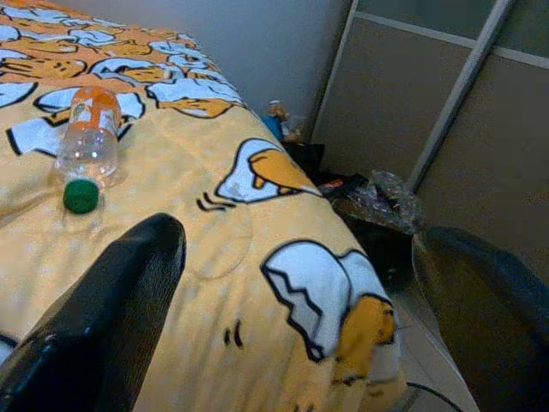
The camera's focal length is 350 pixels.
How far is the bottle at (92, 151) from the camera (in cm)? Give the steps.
Physical size ≈ 5.6 cm
Edges: (61, 143), (116, 158)
Size in the image = sqrt((116 - 61)^2 + (158 - 143)^2) = 57 px
Depth = focal length * physical size / size in the image = 350 * 5.6 / 57 = 34.4 cm
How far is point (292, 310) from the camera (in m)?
0.330
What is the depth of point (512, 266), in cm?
7.4
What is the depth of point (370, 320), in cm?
39.1
